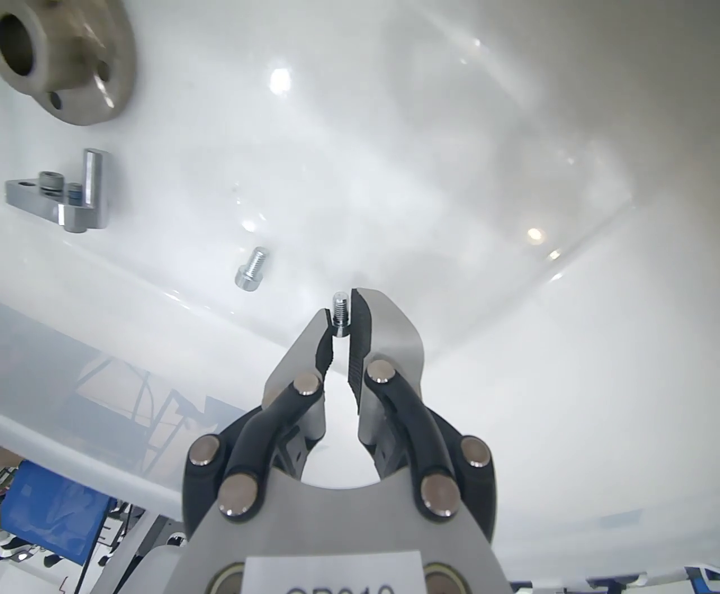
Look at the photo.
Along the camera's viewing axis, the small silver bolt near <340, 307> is 5 inches out.
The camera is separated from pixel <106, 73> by 3 inches.
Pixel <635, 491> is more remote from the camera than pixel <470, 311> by 5 inches.
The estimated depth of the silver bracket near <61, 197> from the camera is 5 inches.
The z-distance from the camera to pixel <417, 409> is 3 inches.
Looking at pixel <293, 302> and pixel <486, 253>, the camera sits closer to pixel <486, 253>.
